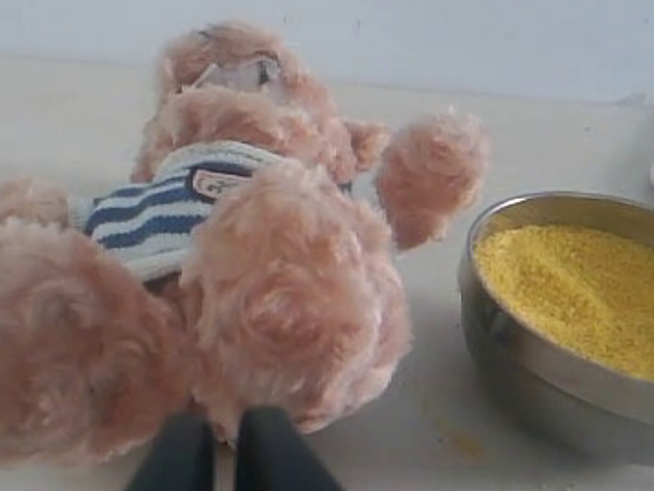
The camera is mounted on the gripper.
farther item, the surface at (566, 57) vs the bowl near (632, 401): surface at (566, 57)
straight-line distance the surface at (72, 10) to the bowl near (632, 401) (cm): 47.1
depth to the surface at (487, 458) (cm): 37.7
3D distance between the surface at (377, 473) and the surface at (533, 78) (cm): 43.8
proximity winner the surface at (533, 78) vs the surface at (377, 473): surface at (377, 473)
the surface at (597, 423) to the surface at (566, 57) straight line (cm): 41.9
